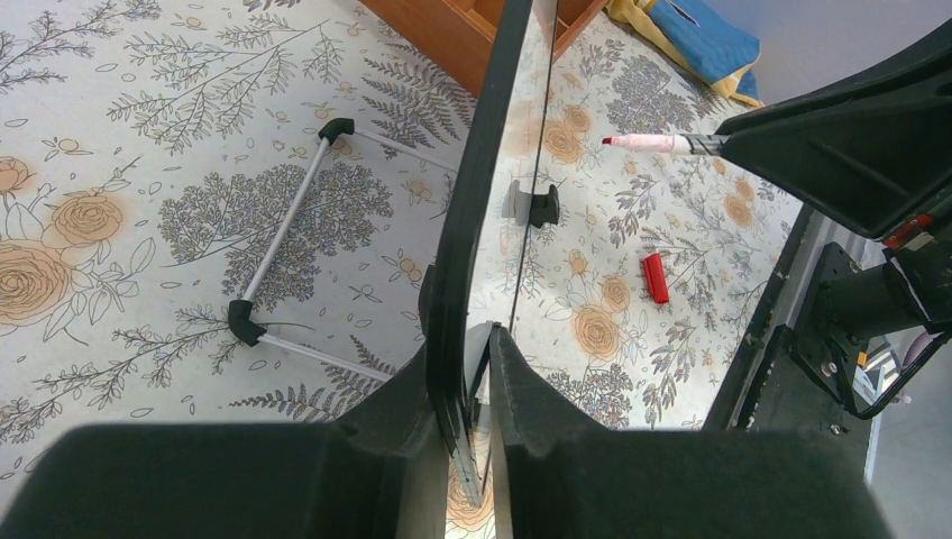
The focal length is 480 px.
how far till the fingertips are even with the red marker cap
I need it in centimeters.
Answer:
17.7 centimeters.
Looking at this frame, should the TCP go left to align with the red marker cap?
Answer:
No.
